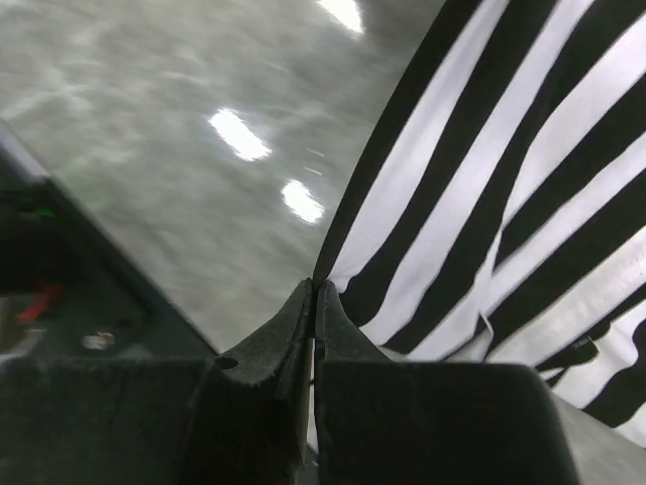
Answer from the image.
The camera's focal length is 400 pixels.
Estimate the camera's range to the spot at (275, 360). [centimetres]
7.6 cm
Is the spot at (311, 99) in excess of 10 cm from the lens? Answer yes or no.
yes
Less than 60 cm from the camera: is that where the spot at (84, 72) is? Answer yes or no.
yes
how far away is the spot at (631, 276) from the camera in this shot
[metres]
0.212 m
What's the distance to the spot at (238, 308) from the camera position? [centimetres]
25.8 cm
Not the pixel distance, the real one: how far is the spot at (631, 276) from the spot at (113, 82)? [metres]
0.319 m
